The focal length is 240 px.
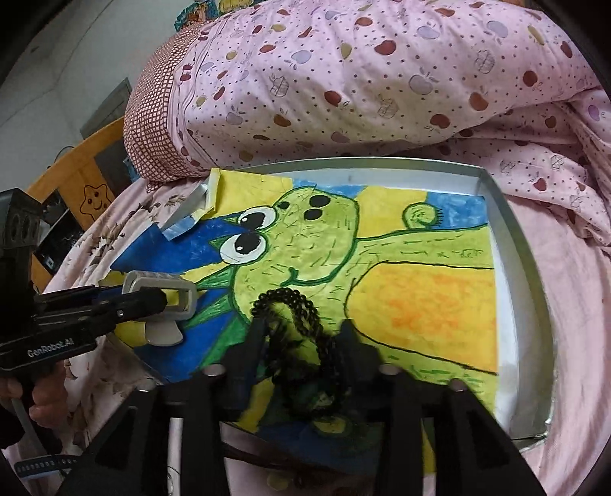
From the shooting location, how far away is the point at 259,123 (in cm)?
22.3

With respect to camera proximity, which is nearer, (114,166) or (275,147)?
(275,147)

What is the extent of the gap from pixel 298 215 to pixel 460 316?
179mm

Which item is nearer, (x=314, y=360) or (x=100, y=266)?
(x=314, y=360)

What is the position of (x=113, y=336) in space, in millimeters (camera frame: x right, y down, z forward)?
(-173, 65, 158)

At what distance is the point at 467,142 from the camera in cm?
20.4

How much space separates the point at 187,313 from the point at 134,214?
1.024 feet

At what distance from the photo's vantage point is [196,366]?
15.3cm

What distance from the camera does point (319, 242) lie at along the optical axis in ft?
0.68

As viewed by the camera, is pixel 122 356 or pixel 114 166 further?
pixel 114 166

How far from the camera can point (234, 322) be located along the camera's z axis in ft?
0.57

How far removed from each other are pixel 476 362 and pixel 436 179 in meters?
0.18

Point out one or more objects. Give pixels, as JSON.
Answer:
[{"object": "tray", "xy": [529, 275]}]

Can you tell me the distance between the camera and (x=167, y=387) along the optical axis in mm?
71

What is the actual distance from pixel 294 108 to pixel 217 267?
0.585 feet

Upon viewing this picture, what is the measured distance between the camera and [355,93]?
16.3 cm

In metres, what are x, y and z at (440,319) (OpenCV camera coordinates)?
(0.093, 0.036, 0.134)

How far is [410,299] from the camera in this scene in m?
0.15
